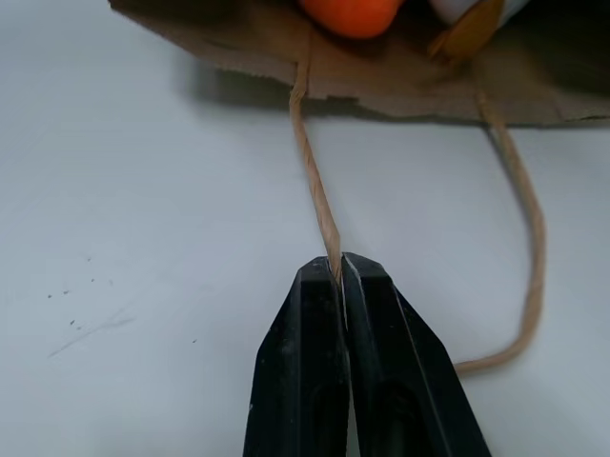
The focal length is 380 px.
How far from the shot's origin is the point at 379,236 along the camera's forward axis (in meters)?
0.12

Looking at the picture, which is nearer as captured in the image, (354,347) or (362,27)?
(354,347)

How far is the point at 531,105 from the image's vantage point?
0.14 m

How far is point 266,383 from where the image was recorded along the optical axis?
0.06 meters

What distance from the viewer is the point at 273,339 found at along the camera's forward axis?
0.224 ft

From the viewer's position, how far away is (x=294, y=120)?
0.13m

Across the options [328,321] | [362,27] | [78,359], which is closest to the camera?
[328,321]

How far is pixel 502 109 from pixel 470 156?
25 millimetres

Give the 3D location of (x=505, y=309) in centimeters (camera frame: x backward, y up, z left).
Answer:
(-10.5, -2.3, -5.8)

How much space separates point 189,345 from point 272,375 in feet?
0.14

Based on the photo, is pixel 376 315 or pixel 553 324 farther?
pixel 553 324

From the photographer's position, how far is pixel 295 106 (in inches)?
5.09

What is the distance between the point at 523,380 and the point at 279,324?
0.07m

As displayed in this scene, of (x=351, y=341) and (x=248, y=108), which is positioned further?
(x=248, y=108)

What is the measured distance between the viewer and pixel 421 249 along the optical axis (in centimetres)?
11.4

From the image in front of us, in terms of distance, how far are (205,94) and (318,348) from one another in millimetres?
117

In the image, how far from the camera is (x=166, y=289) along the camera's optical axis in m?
0.11

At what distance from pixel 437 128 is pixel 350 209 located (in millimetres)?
56

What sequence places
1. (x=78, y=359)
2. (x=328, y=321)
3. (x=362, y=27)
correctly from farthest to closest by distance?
(x=362, y=27) → (x=78, y=359) → (x=328, y=321)

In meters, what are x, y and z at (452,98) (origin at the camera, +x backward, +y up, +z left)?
(-0.143, 0.050, -0.059)

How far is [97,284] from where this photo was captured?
0.11 meters

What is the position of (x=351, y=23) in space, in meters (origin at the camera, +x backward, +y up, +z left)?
(-0.133, 0.073, -0.019)
